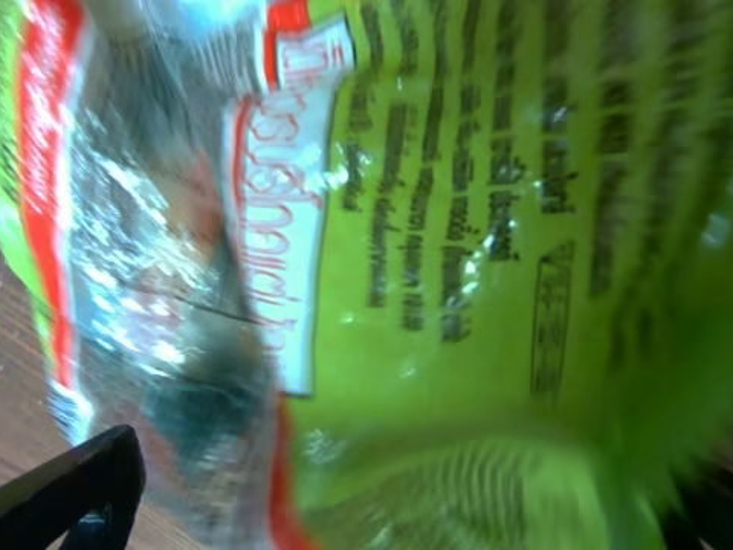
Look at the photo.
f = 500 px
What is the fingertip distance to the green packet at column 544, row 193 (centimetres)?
6

